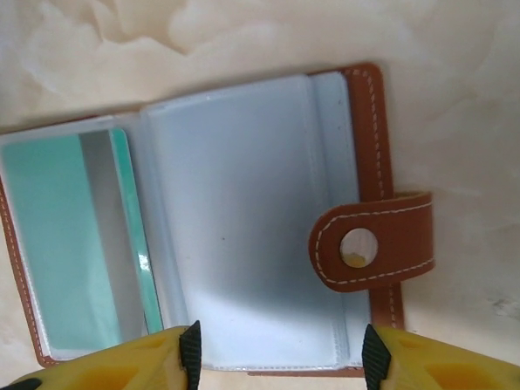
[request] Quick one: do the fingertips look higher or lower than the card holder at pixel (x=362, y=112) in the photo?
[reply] lower
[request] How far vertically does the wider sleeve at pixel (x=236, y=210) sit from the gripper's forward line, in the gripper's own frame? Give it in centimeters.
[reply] up by 2.3 cm
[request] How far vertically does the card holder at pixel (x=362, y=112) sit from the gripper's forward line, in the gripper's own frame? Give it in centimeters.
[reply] up by 5.4 cm
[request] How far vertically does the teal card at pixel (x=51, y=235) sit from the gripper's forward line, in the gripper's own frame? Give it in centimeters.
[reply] up by 0.6 cm
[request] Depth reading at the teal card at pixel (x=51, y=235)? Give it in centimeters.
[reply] about 13.4 cm
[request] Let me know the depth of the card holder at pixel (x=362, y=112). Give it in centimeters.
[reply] about 10.8 cm
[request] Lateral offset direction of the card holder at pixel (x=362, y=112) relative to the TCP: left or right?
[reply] right
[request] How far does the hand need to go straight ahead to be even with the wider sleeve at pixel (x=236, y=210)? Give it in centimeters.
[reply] about 3.5 cm
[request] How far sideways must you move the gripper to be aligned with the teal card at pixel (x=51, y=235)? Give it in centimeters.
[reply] left by 9.0 cm
